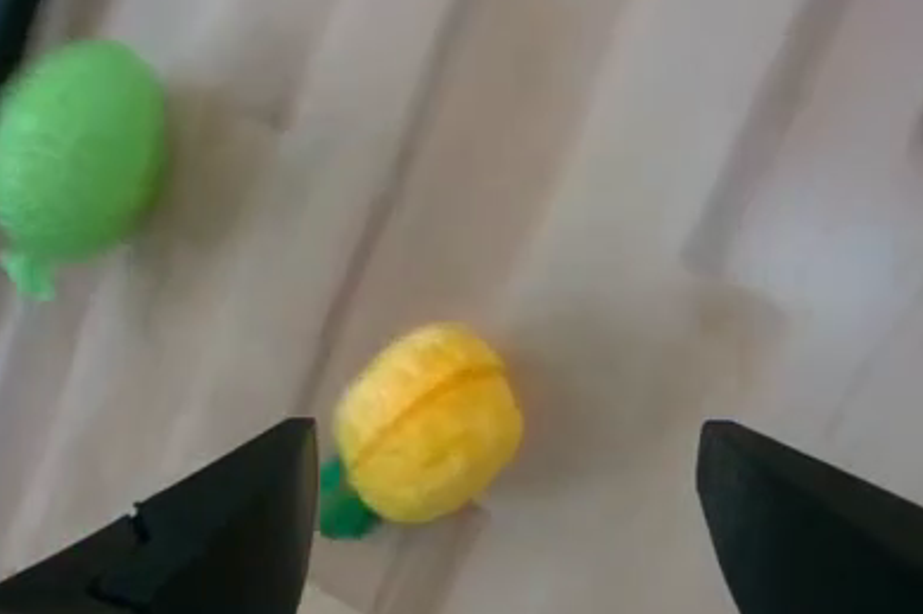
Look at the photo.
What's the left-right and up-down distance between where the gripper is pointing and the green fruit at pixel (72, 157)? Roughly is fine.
left 5 in; up 1 in
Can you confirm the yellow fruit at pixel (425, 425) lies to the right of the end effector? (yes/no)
no
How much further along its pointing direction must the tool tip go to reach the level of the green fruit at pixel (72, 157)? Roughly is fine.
about 5 in
